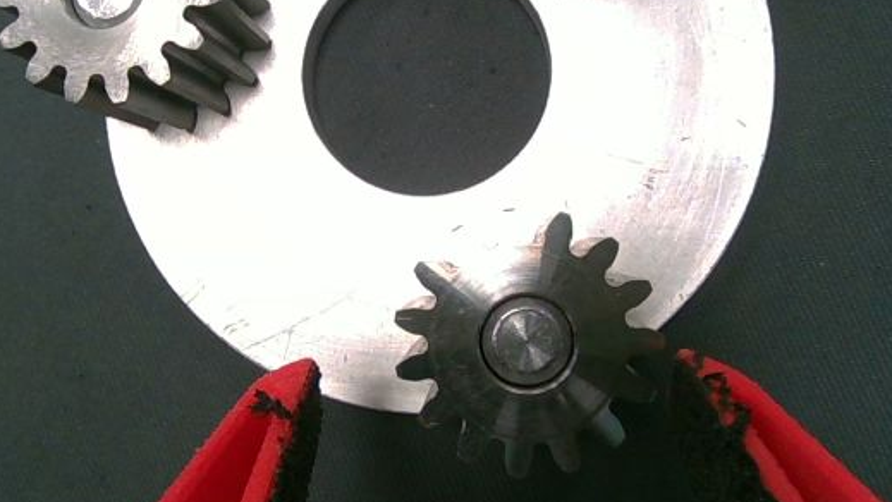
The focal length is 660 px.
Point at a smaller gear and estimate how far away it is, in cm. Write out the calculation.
Pixel: (526, 349)
Opposite edges: (503, 272), (573, 470)
Size in pixels = √((573 - 503)² + (470 - 272)²) = 210 px
Actual size ≈ 3.2 cm
Distance = focal length · actual size / size in pixels = 660 · 3.2 / 210 = 10.1 cm
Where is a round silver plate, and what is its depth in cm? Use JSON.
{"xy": [286, 253], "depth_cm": 13.8}
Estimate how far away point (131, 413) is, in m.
0.145
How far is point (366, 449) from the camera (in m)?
0.140
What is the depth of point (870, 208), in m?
0.136
